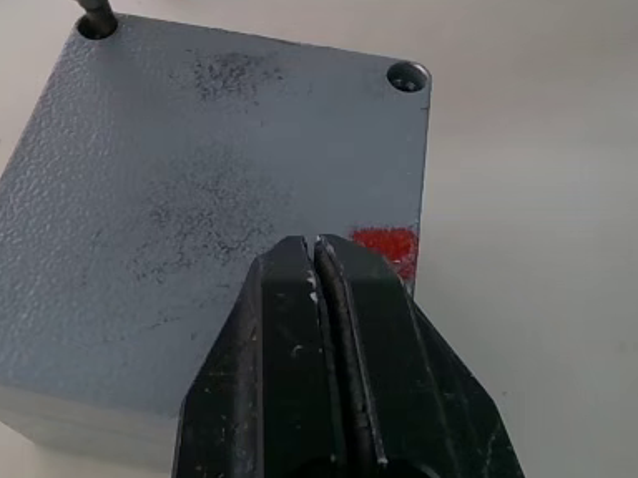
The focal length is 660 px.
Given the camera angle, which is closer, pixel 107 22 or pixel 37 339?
pixel 37 339

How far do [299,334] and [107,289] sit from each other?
0.04 m

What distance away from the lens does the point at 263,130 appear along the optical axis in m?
0.12

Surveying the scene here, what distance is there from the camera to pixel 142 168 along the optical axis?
108 mm

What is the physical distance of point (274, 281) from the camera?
8.2cm

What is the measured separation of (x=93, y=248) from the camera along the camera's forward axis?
0.10 m

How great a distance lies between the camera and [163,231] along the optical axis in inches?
4.06

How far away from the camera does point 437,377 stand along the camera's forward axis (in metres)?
0.07

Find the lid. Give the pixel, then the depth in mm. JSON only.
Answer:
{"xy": [196, 183], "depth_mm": 108}

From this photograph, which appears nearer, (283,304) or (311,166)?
(283,304)

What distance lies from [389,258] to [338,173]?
18 mm

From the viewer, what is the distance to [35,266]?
9.7 centimetres

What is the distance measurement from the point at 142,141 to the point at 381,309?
0.188ft

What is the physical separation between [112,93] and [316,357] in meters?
0.07

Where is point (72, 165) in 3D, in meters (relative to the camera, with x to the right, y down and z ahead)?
(-0.042, -0.012, 0.107)

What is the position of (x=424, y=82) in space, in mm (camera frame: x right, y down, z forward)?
(20, -30, 126)

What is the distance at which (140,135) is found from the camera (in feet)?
0.36

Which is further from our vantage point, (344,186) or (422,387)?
(344,186)
